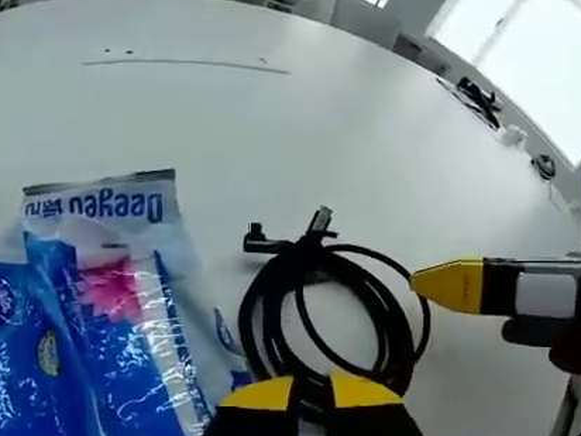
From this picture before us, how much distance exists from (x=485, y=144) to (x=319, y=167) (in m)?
0.695

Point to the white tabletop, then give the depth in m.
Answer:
(277, 123), 0.291 m

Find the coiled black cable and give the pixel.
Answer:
(332, 304)

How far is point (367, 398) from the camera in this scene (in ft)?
0.265

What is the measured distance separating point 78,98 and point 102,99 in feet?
0.090

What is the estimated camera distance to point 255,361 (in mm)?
129

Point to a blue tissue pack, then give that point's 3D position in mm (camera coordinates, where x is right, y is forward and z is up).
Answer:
(85, 349), at (-77, 83, -46)

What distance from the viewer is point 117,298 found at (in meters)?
0.115

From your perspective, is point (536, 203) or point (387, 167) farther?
point (536, 203)

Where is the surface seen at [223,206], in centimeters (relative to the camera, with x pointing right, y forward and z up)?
(-4.4, 19.5, 0.8)

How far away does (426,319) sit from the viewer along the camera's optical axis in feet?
0.591

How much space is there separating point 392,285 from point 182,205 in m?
0.156

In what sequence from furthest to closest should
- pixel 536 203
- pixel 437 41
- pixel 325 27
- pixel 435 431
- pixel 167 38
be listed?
pixel 437 41 > pixel 325 27 > pixel 536 203 > pixel 167 38 > pixel 435 431

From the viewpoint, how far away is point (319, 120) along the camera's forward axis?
1.079 ft

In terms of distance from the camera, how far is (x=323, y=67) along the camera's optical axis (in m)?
0.491

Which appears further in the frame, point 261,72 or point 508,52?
point 508,52

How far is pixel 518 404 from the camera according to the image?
0.165 m

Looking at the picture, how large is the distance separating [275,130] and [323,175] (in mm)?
68

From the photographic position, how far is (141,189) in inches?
5.93

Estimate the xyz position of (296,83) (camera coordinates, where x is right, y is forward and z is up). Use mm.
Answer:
(6, 383, 186)
